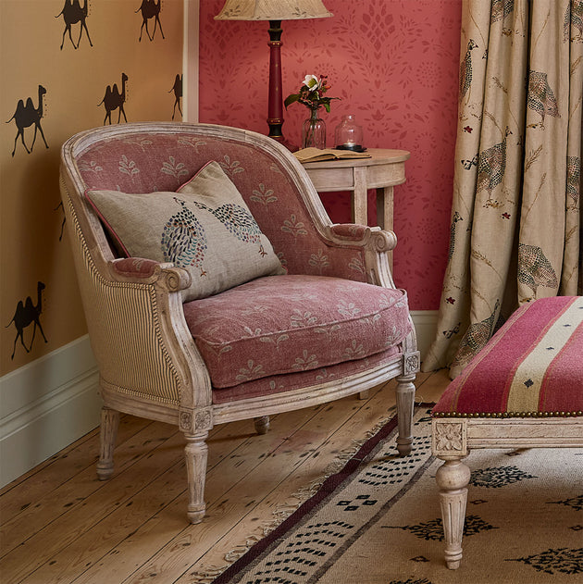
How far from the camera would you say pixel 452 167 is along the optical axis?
256 inches

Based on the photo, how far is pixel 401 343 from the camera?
4705 millimetres

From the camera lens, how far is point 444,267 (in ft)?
22.0

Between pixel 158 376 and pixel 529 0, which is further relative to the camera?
pixel 529 0

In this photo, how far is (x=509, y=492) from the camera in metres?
4.24

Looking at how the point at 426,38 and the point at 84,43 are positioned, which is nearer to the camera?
the point at 84,43

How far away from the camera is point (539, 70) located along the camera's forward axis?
5912 mm

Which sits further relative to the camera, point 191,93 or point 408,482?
point 191,93

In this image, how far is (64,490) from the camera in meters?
4.43

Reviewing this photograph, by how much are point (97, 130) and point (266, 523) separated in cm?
137

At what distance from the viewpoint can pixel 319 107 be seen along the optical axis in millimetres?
6054

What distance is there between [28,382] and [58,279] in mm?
441

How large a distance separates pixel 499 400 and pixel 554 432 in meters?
0.13

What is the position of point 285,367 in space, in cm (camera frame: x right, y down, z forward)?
(-1, 19, 410)

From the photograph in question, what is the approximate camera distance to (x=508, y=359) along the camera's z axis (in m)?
3.60

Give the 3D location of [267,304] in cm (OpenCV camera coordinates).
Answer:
(-6, 3, 418)

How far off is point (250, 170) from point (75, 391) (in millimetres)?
871

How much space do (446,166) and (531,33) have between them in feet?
2.51

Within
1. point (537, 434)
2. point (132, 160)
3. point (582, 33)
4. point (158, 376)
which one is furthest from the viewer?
point (582, 33)

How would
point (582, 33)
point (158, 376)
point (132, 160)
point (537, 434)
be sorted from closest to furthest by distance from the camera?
point (537, 434) < point (158, 376) < point (132, 160) < point (582, 33)

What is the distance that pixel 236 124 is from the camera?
6760mm

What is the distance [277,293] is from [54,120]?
98 centimetres

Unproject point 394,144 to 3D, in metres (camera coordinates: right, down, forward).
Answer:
(0.41, -0.58, 6.54)
